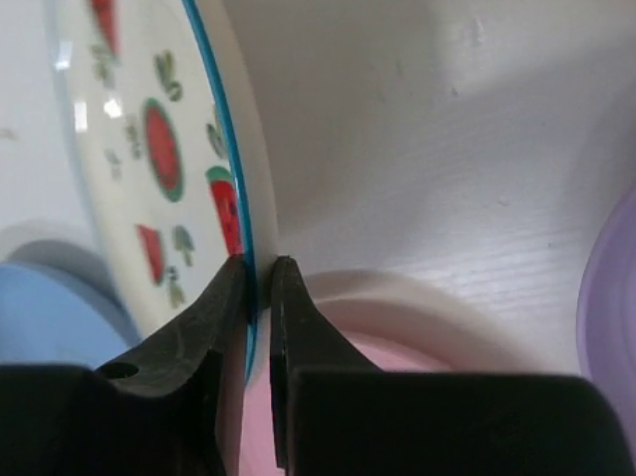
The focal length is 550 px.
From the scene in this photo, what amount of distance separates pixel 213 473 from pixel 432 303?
0.193 metres

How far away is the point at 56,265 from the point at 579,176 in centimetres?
30.7

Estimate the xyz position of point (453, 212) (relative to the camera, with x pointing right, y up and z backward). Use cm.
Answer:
(5.4, 1.0, -22.5)

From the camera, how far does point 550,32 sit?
7.24 inches

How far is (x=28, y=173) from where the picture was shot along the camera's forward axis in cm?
32.5

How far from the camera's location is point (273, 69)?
229 mm

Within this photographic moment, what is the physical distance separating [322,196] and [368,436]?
0.216 m

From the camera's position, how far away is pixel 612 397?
213 millimetres

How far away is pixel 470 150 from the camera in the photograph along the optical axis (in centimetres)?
21.2

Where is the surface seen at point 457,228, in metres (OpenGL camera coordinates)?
(0.057, 0.004, -0.228)

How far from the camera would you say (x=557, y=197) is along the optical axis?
20.7 centimetres

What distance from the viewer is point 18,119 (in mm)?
309

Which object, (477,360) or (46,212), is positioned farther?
(46,212)

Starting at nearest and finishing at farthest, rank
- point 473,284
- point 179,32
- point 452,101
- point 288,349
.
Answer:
1. point 288,349
2. point 179,32
3. point 452,101
4. point 473,284

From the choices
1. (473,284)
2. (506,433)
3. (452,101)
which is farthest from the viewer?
(473,284)

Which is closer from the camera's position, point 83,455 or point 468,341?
point 83,455

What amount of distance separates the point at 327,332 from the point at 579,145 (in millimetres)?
145

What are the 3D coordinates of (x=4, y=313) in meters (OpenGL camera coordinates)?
(-0.234, -0.057, -0.398)

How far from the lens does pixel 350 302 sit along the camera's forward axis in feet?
0.870

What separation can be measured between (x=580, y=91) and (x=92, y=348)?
0.328m

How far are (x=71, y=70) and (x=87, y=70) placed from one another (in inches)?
0.54

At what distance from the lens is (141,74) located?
207 mm

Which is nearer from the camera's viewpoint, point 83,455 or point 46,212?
point 83,455
